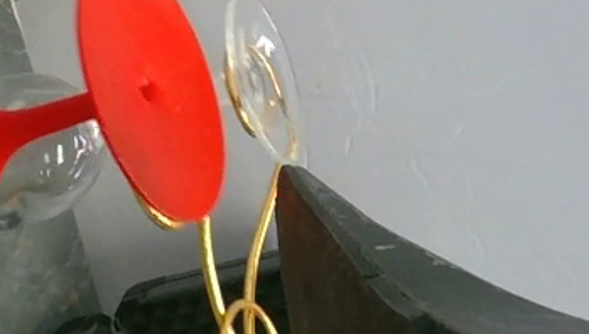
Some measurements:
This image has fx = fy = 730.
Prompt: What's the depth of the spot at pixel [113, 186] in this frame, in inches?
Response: Roughly 30.1 in.

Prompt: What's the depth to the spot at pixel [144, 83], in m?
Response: The camera is 0.182 m from the spot at pixel [144, 83].

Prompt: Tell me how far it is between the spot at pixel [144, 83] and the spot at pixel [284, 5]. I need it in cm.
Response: Close to 55.5 cm.

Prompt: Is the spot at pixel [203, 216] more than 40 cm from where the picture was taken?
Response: No.

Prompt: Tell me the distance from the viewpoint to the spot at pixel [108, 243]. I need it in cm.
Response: That's 76.9 cm.

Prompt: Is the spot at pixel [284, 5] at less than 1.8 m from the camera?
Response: Yes.

